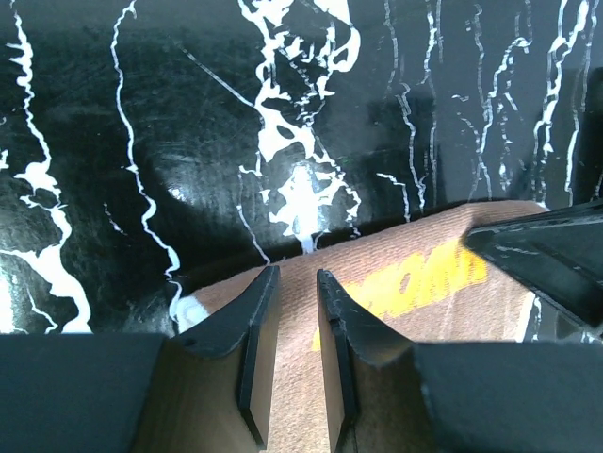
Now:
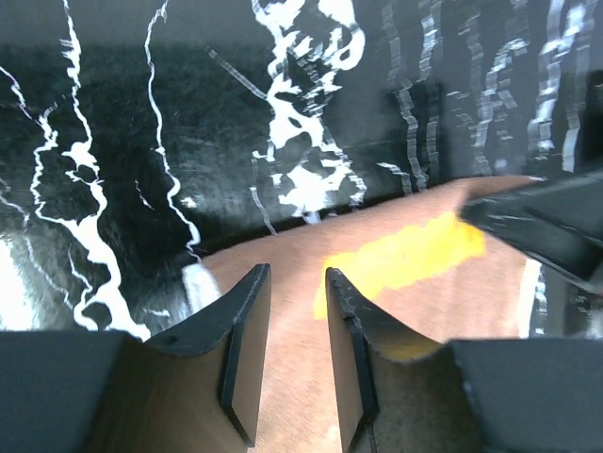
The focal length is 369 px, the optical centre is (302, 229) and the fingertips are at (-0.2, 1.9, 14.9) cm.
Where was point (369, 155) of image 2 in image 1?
[365, 165]
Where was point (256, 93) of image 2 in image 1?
[243, 100]
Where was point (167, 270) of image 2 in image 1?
[143, 300]
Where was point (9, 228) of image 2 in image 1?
out of view
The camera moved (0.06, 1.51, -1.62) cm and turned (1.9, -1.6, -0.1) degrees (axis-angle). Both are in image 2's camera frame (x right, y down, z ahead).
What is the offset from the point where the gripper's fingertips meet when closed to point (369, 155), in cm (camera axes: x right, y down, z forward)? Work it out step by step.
In image 1: (365, 165)
Lens distortion: small
With the camera's turn undone = (365, 165) rotated by (-1.9, 1.6, 0.1) degrees = (375, 177)
Shift in y = 177 − 155 = 22 px
Pixels from centre = 177 − 229 = -52 px
Depth = (focal length × move down − pixels from centre × move ahead) / shift = (369 × 1.51 − (-52) × (-1.62)) / 22 = (557.19 − 84.24) / 22 = 472.95 / 22 = 21.5 cm
Right of the camera = (x − centre x) × depth / focal length = (369 − 302) × 21.5 / 369 = 3.9 cm
Down from the camera = (y − centre y) × depth / focal length = (155 − 229) × 21.5 / 369 = -4.3 cm
From the fingertips = (right, down, depth) − fingertips = (3.9, -4.3, 21.5) − (-0.2, 1.9, 14.9) = (4.1, -6.2, 6.6) cm
Between the fingers? no
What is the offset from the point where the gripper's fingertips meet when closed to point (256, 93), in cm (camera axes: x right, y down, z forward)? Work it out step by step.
In image 1: (243, 100)
Lens distortion: small
With the camera's turn undone = (243, 100) rotated by (-1.9, 1.6, 0.1) degrees = (254, 114)
Shift in y = 114 − 93 = 21 px
Pixels from centre = 114 − 229 = -115 px
Depth = (focal length × move down − pixels from centre × move ahead) / shift = (369 × 1.51 − (-115) × (-1.62)) / 21 = (557.19 − 186.3) / 21 = 370.89 / 21 = 17.7 cm
Right of the camera = (x − centre x) × depth / focal length = (256 − 302) × 17.7 / 369 = -2.2 cm
Down from the camera = (y − centre y) × depth / focal length = (93 − 229) × 17.7 / 369 = -6.5 cm
From the fingertips = (right, down, depth) − fingertips = (-2.2, -6.5, 17.7) − (-0.2, 1.9, 14.9) = (-2.0, -8.4, 2.8) cm
Between the fingers? no
